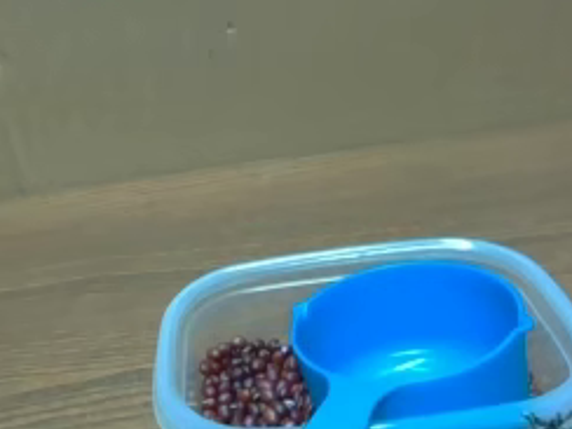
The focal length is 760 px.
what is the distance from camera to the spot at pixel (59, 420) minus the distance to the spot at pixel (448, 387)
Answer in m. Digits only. 0.103
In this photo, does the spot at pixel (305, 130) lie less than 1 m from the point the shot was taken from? yes
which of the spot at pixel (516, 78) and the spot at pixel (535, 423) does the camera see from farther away spot at pixel (516, 78)
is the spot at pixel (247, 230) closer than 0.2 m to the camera no
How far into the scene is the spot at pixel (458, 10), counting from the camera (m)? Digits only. 0.600
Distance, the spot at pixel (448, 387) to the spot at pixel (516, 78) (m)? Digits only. 0.408
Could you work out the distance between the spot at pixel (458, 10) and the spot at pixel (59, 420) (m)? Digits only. 0.419
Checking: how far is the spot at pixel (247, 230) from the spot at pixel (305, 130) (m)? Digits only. 0.134
